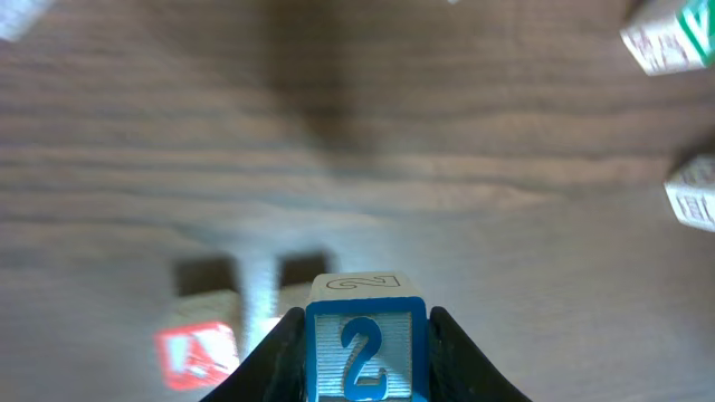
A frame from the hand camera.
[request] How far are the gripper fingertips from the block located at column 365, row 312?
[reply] 0.012 meters
